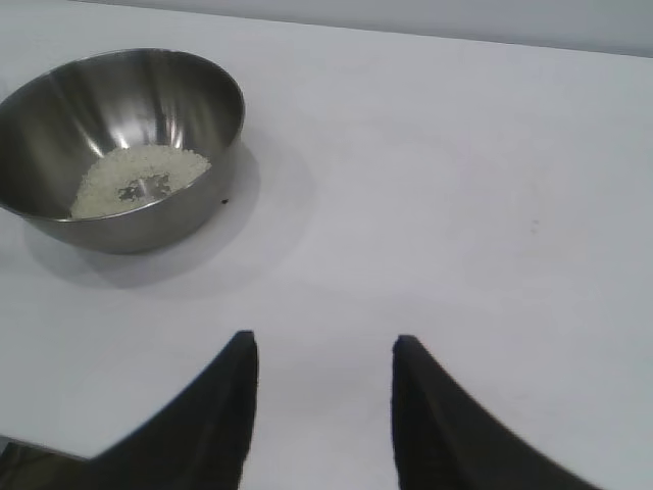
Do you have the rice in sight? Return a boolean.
true
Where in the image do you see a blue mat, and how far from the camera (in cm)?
The camera can't see the blue mat from here.
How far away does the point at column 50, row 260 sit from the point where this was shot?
34.8 centimetres
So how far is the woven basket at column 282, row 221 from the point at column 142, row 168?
I'd need a view that shows the woven basket, and this one doesn't.
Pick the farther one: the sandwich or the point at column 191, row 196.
No sandwich in view, so I can't say.
